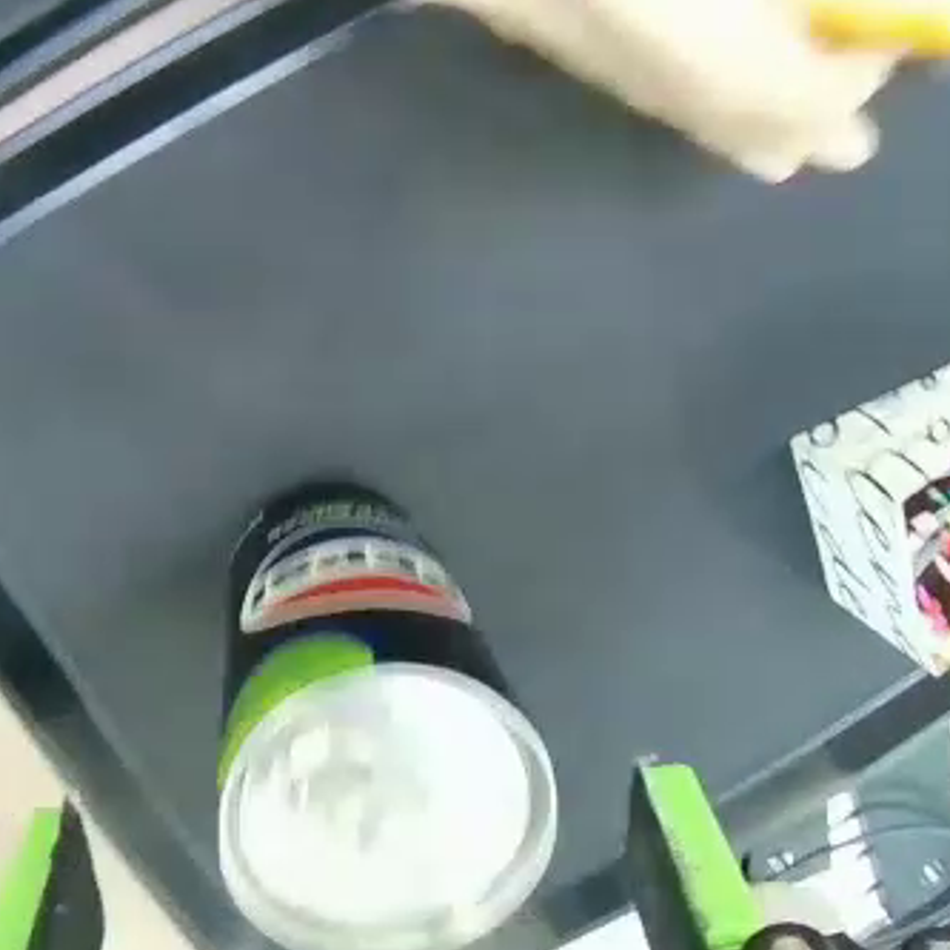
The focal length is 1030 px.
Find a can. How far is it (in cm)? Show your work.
Location: (386, 780)
Opposite edges: (226, 723), (529, 723)
Apparent span = 529 − 226 = 303 px
Real span ≈ 4.6 cm
Depth = focal length × real span / apparent span = 1030 × 4.6 / 303 = 15.6 cm
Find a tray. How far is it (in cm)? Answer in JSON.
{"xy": [343, 238], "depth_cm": 23.7}
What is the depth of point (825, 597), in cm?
27.9
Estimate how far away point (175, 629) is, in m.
0.267
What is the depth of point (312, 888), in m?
0.153
